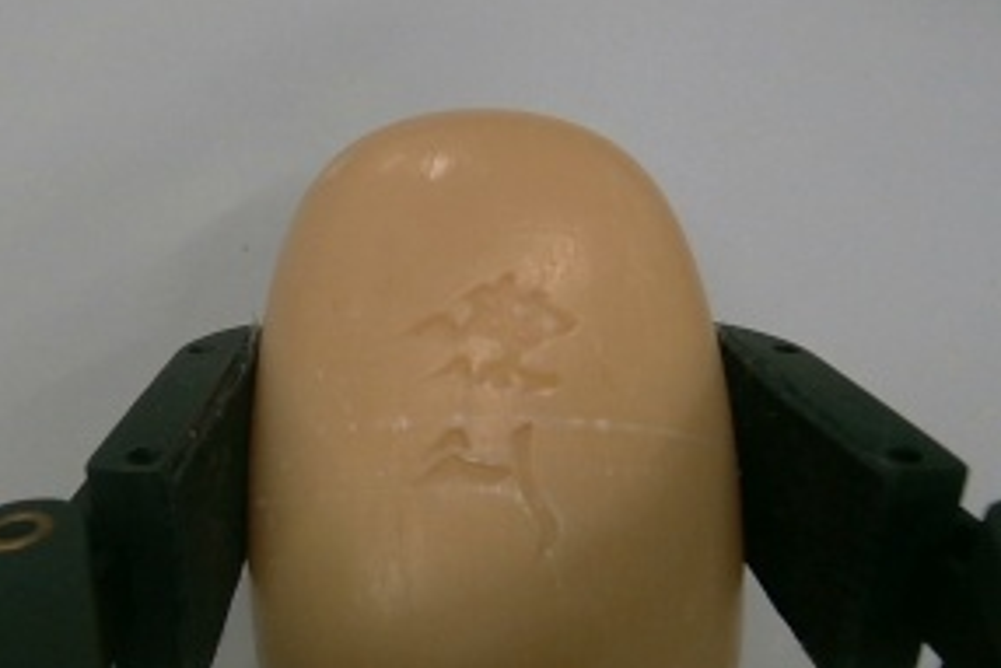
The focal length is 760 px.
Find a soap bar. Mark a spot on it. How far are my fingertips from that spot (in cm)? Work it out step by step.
Where the fingertips would meet: pixel (467, 386), depth ~ 11.4 cm
Soap bar: pixel (498, 547), depth ~ 7.2 cm
Forward = object depth - fingertip depth = 7.2 - 11.4 = -4.2 cm
Right of the fingertips ~ 0.0 cm
Down from the fingertips ~ 1.3 cm
Straight-line distance = sqrt(forward**2 + right**2 + down**2) = sqrt((-4.2)**2 + 0.0**2 + 1.3**2) = 4.4 cm
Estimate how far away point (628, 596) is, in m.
0.073
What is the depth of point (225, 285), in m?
0.143
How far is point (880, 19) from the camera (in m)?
0.171
